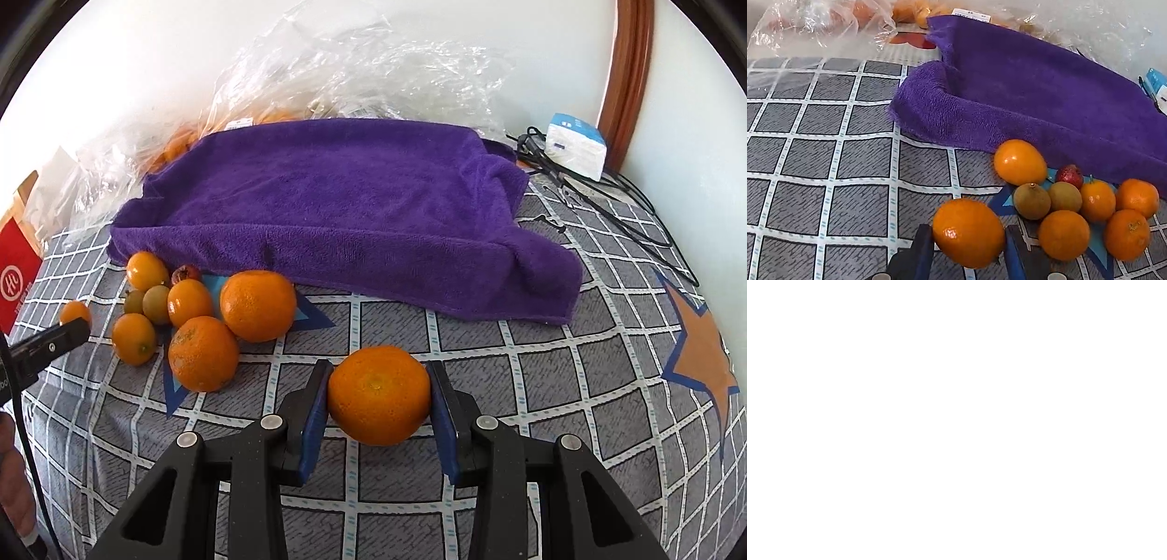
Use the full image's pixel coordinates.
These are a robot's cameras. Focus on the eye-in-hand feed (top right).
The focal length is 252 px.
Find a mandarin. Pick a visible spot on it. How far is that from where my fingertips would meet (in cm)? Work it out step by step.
Where the fingertips would meet: pixel (968, 232), depth ~ 13.1 cm
Mandarin: pixel (968, 232), depth ~ 10.4 cm
Forward = object depth - fingertip depth = 10.4 - 13.1 = -2.7 cm
Right of the fingertips ~ 0.0 cm
Down from the fingertips ~ -0.8 cm
Distance = sqrt(forward**2 + right**2 + down**2) = sqrt((-2.7)**2 + 0.0**2 + (-0.8)**2) = 2.8 cm
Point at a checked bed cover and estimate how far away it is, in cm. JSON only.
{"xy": [789, 170], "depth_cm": 13.7}
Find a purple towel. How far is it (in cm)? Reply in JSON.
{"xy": [1033, 97], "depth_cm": 26.2}
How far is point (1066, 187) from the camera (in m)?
0.165
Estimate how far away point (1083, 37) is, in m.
0.374
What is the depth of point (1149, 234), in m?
0.151
